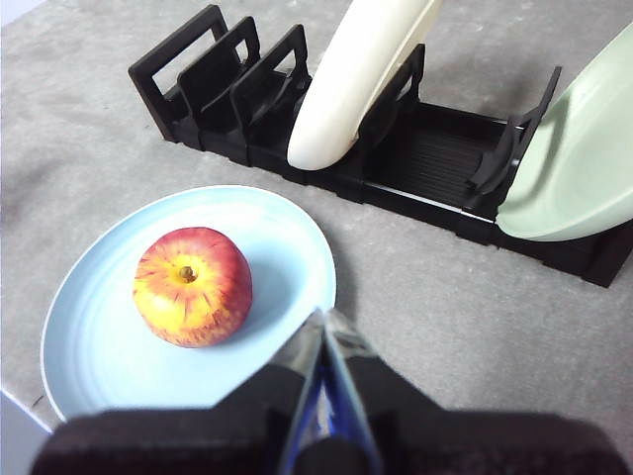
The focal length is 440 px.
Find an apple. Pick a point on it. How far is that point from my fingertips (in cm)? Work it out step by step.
Where the fingertips would meet: at (323, 322), depth ≈ 13.4 cm
Apple: at (192, 294), depth ≈ 24.9 cm
Ahead = object depth - fingertip depth = 24.9 - 13.4 = 11.5 cm
Right of the fingertips ≈ -7.4 cm
Down from the fingertips ≈ 0.7 cm
Straight-line distance = sqrt(ahead^2 + right^2 + down^2) = sqrt(11.5^2 + (-7.4)^2 + 0.7^2) = 13.7 cm
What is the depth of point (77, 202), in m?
0.408
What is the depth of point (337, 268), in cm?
32.6
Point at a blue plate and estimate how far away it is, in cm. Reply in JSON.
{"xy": [104, 361], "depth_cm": 29.8}
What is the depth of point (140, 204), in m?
0.395
